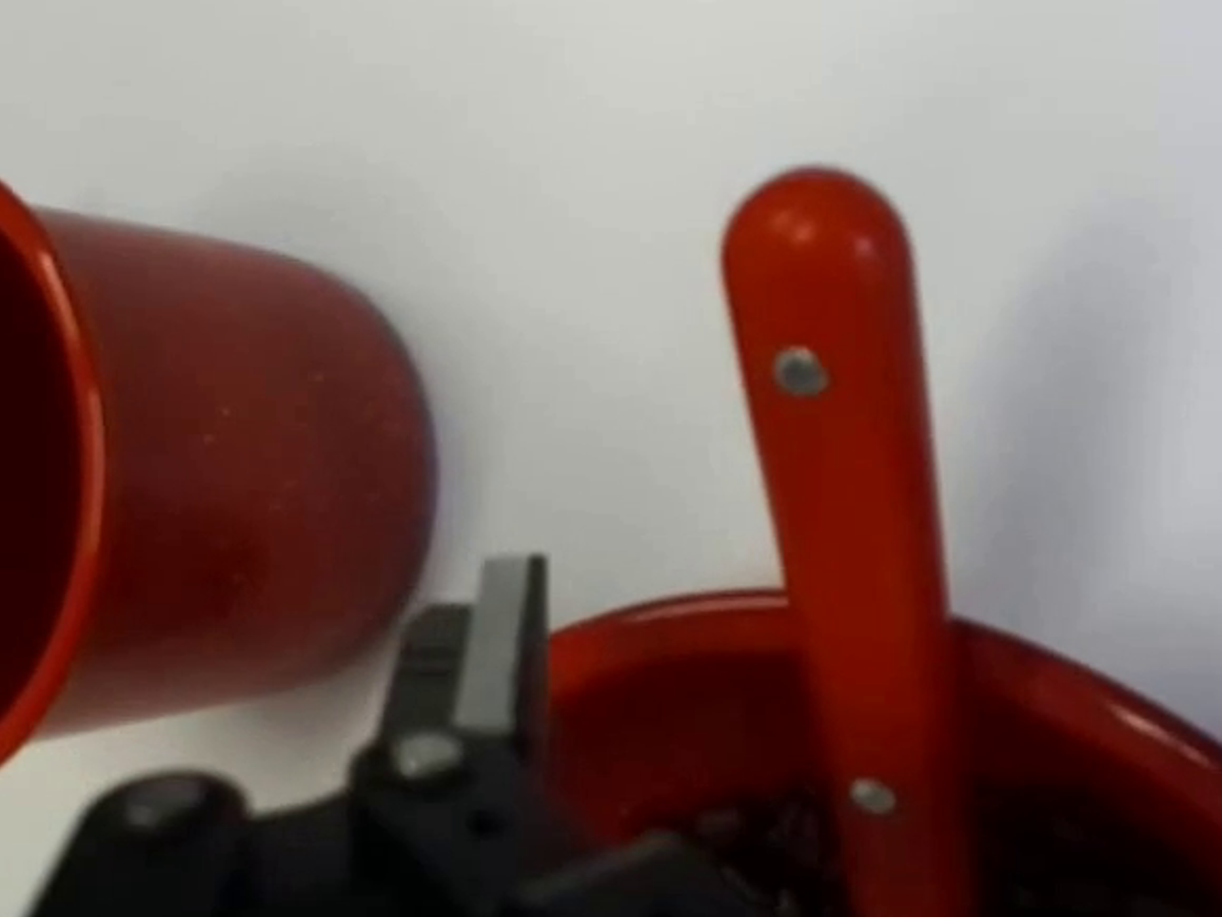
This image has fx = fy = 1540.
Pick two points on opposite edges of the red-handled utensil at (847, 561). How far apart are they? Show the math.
Physical span ≈ 1.6 cm
Edge pixels: (784, 569), (941, 551)
Span in the image = sqrt((941 - 784)^2 + (569 - 551)^2) = 158 px
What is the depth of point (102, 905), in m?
0.100
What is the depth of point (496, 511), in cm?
26.3
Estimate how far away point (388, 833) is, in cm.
11.2
